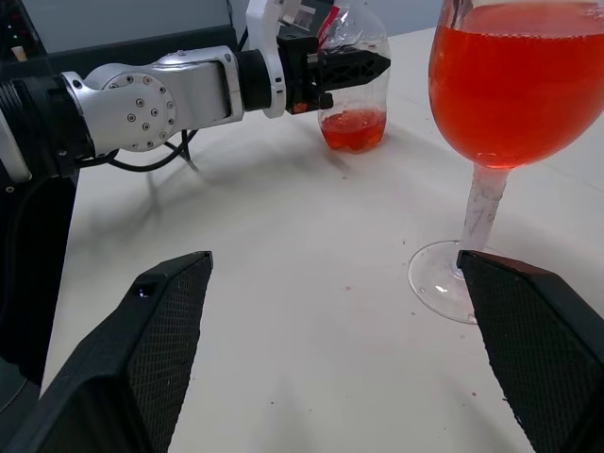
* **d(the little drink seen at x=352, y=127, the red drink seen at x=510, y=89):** 23.4 centimeters
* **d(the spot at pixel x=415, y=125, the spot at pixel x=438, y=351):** 28.3 centimeters
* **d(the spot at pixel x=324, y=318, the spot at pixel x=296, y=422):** 6.2 centimeters
